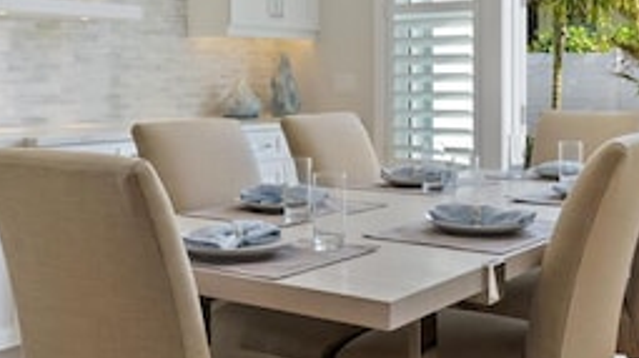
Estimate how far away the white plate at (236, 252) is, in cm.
193.7
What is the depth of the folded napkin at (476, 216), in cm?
228.7
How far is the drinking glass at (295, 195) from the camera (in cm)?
246.1
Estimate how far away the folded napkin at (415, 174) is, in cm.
309.8
